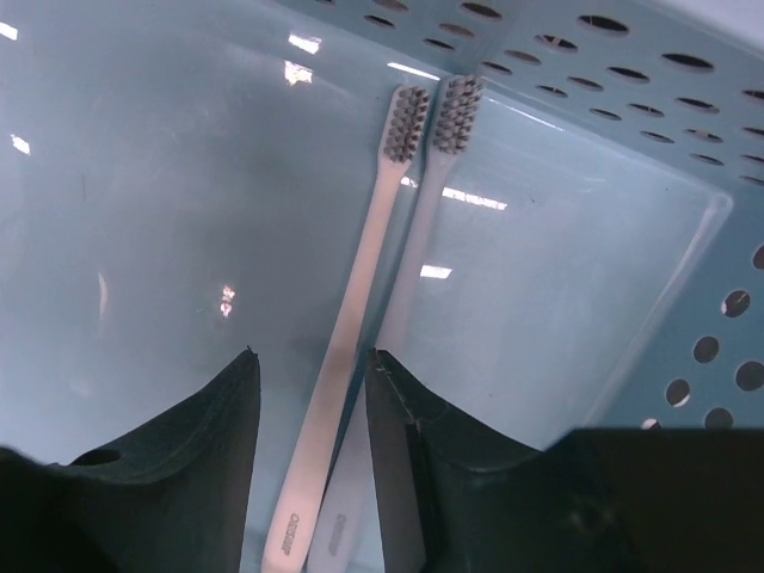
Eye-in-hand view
> How far must the fingertips go to be at the thin white plastic toothbrush @ (295, 513) (inches)?
3 inches
